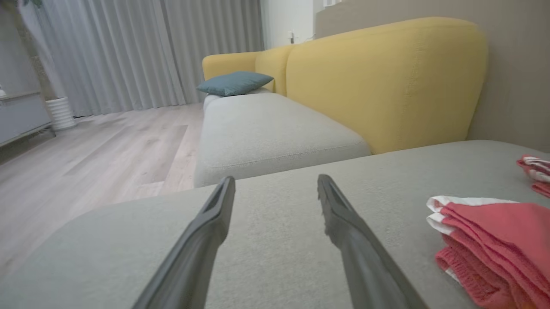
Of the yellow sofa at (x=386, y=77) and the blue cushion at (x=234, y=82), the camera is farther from the blue cushion.
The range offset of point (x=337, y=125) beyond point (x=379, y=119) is 11.0 cm.
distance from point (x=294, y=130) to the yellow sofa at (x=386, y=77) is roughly 31.7 cm
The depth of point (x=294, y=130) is 70.0 cm.
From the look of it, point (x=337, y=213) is 7.9 cm from the camera.
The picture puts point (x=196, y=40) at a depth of 310.9 cm.
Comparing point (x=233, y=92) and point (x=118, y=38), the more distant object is point (x=118, y=38).
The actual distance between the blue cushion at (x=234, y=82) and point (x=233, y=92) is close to 11.7 cm.
